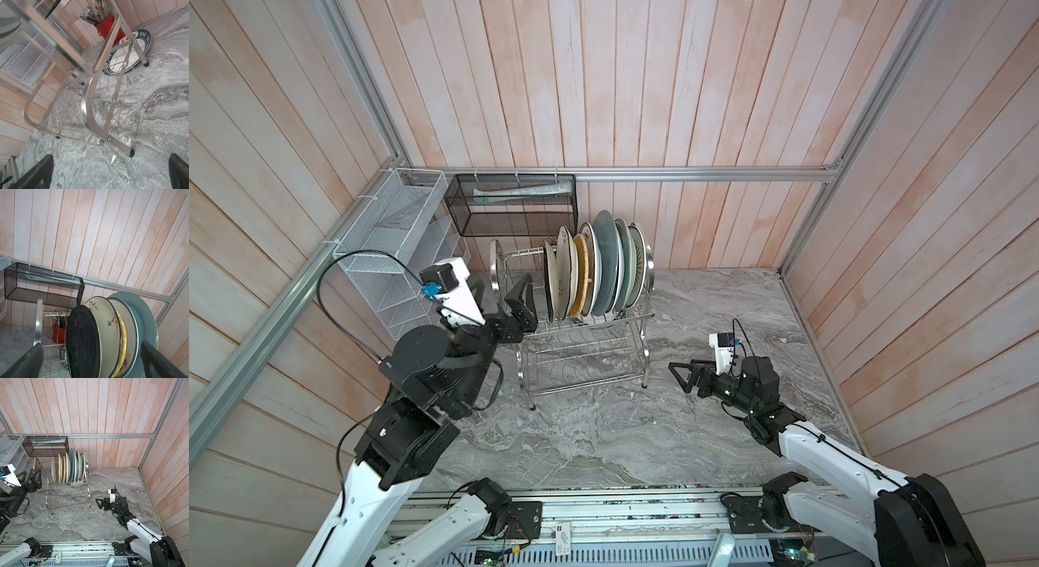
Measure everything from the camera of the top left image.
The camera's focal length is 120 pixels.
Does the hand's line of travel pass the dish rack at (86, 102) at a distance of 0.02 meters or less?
no
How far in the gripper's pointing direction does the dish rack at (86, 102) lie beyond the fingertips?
About 0.083 meters, forward only.
